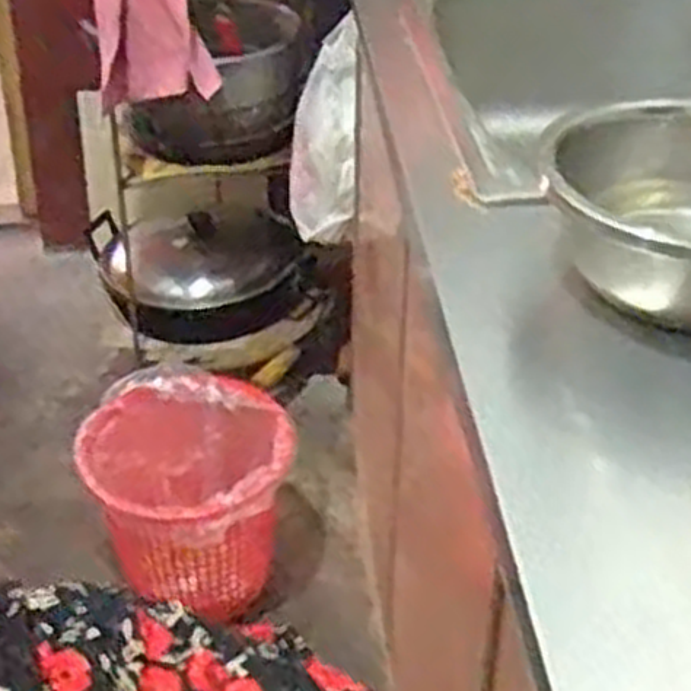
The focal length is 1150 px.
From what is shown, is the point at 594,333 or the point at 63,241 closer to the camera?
the point at 594,333

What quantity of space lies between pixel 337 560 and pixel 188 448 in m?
0.246

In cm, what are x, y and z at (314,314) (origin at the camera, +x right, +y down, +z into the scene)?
(-4.8, -4.8, 175.0)

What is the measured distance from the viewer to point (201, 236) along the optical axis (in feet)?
6.106

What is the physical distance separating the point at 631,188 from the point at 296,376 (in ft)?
3.480

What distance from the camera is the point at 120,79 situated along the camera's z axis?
147.7 cm

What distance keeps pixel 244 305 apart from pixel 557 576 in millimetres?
1086

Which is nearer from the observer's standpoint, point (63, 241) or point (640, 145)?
point (640, 145)

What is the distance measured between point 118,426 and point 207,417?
112 millimetres

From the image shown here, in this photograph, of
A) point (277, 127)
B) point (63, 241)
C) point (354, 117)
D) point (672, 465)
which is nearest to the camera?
point (672, 465)

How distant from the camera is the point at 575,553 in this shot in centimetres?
72.3

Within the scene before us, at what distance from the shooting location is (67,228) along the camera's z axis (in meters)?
2.247

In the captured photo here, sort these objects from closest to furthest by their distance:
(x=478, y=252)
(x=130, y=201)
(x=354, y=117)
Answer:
(x=478, y=252)
(x=354, y=117)
(x=130, y=201)

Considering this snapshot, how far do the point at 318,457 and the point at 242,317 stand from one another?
244 mm

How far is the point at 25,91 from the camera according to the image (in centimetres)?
211.7

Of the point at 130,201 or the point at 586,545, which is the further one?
the point at 130,201

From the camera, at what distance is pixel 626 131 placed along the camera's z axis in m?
0.736

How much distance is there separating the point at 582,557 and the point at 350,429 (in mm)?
990

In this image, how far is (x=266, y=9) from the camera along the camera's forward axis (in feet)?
5.122

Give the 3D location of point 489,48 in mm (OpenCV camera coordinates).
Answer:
(160, -331, 1266)

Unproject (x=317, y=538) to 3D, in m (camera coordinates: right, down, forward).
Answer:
(-0.038, 0.255, 1.562)

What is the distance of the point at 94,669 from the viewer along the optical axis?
275 mm

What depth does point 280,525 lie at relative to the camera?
1596mm
